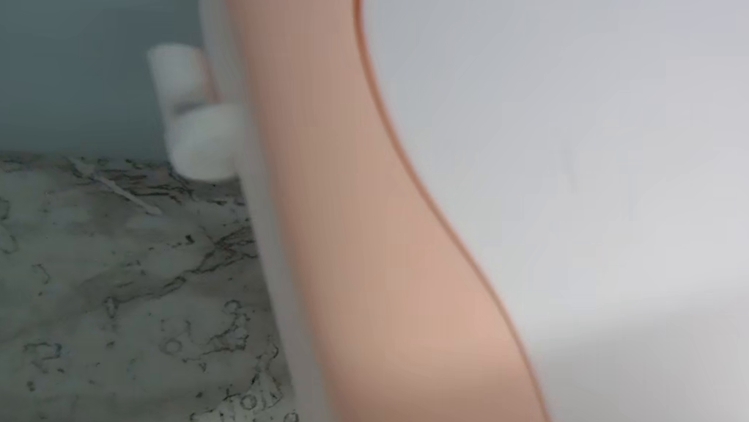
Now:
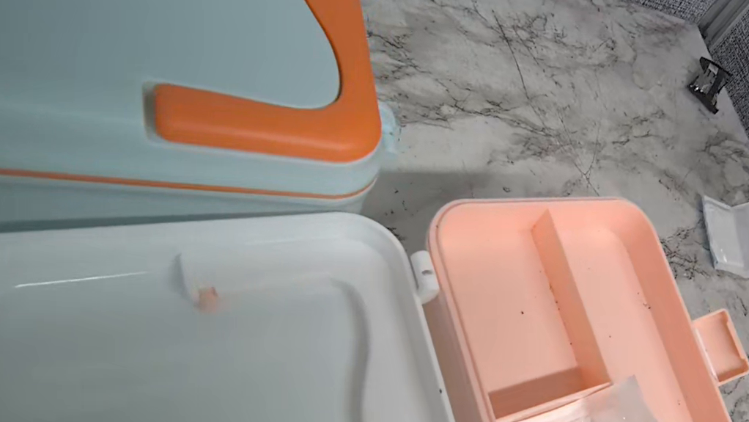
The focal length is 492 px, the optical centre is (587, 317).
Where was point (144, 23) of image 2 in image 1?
out of view
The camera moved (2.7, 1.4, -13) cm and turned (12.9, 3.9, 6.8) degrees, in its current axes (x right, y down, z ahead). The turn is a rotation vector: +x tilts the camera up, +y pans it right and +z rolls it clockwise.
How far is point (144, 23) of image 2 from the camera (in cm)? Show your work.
Match in image 1: out of view, so can't triangulate
Depth by eye ≈ 17.7 cm
